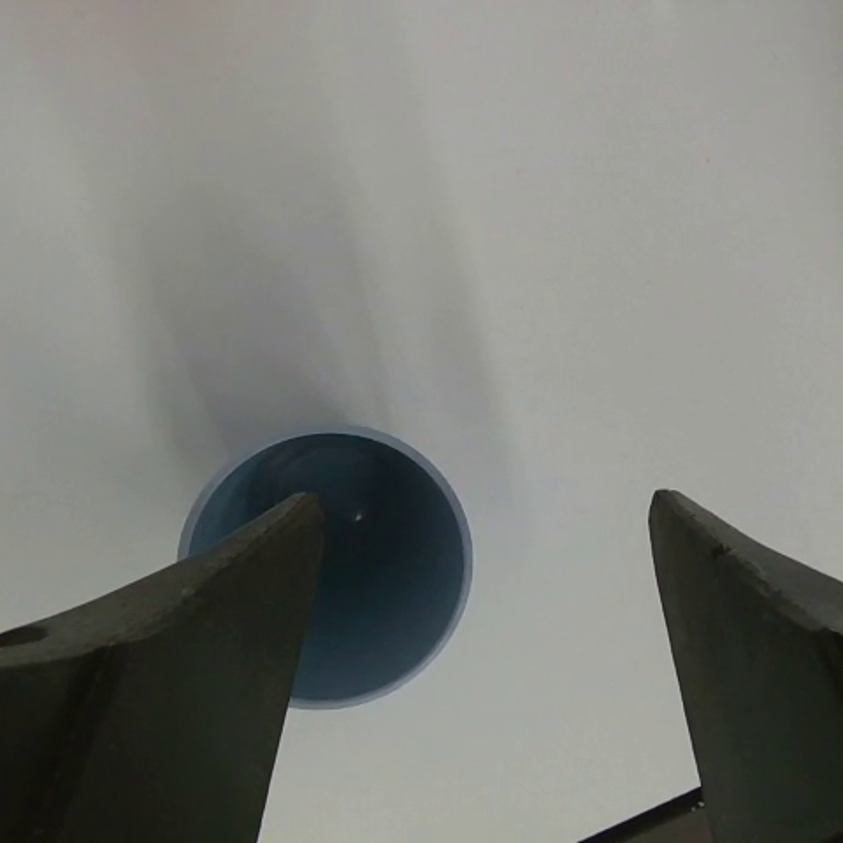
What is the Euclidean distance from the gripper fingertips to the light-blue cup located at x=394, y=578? About 117mm
